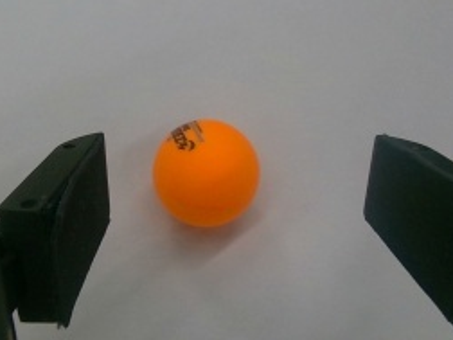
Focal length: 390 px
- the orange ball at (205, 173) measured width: 0.038 m.
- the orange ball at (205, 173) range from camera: 0.132 m.
